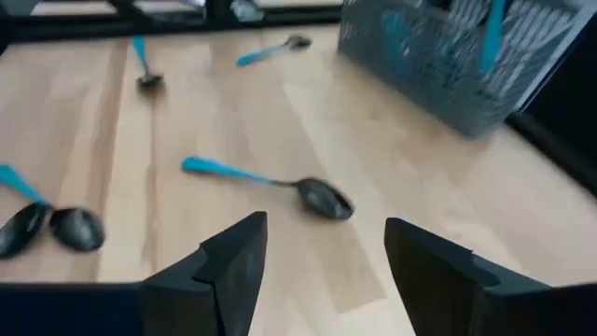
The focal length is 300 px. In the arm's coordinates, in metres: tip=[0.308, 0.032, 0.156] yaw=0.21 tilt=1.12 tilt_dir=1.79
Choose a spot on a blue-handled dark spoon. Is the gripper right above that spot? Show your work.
Blue-handled dark spoon: pixel (322, 198)
Spot straight below the gripper: below the picture
Offset right in the picture ≈ 0.011 m
Offset up in the picture ≈ 0.133 m
Picture right, in the arm's axes = (cos(yaw), sin(yaw)) = (cos(0.21), sin(0.21)) = (0.978, 0.208)
Picture up, in the arm's axes = (-sin(yaw), cos(yaw)) = (-0.208, 0.978)
Move = offset right × picture right + offset up × picture up = 0.011 × (0.978, 0.208) + 0.133 × (-0.208, 0.978) = (-0.017, 0.132) m
Goal = tip + move = (0.308, 0.032) + (-0.017, 0.132) = (0.291, 0.164) m
Distance to move = √((-0.017)² + 0.132²) = 0.133 m
Lined up (within 0.02 m)? 0.133 ≥ 0.02, so no
